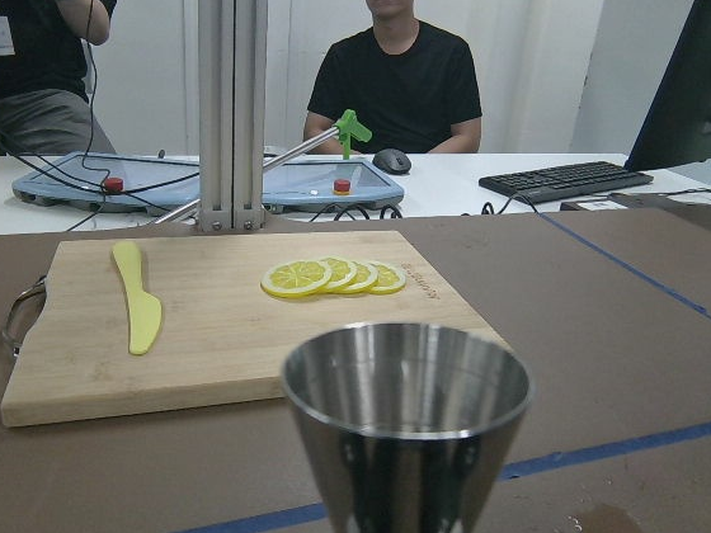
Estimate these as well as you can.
The camera is separated from the spot at pixel x=485, y=269 by 60.0 cm.
The camera is separated from the spot at pixel x=85, y=65 by 150.4 cm.
Subtracting the depth of the spot at pixel x=519, y=510 from that of the spot at pixel x=290, y=202 gives 66.0 cm.
The camera depth at the spot at pixel x=524, y=444 is 36.5 cm.
Out of the spot at pixel x=429, y=289 and the spot at pixel x=669, y=460, closest to the camera is the spot at pixel x=669, y=460.
Going straight from the spot at pixel x=669, y=460 to the spot at pixel x=524, y=444 covers 8.9 cm.
Between the spot at pixel x=485, y=269 and the spot at pixel x=290, y=202, the distance is 45.9 cm.
